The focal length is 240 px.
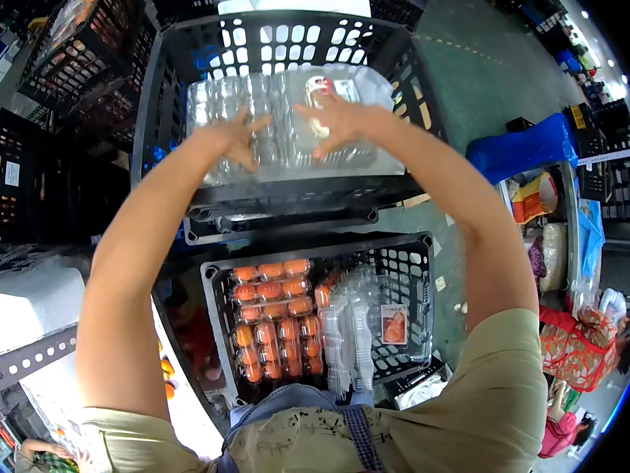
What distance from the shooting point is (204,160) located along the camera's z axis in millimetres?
232

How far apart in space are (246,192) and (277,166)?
0.180 m

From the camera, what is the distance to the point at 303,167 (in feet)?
1.424

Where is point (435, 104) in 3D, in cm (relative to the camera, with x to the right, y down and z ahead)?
(20.9, -21.8, 32.9)

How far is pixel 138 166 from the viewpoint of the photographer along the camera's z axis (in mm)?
243

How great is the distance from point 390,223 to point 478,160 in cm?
76.3

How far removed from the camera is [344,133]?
13.67 inches

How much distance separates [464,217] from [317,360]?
440mm

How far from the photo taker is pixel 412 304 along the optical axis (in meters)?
0.573

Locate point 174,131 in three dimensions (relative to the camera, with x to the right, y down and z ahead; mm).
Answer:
(-250, -193, 358)

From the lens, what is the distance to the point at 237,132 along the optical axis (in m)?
0.296

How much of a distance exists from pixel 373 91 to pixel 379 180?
28.1 centimetres

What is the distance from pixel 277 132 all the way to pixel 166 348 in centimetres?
50.0

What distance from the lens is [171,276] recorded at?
2.957ft

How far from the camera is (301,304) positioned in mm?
495

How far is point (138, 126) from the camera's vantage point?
24.3 centimetres

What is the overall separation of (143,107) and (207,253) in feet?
3.386

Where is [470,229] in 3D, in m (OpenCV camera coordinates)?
(0.160, -0.007, 0.212)
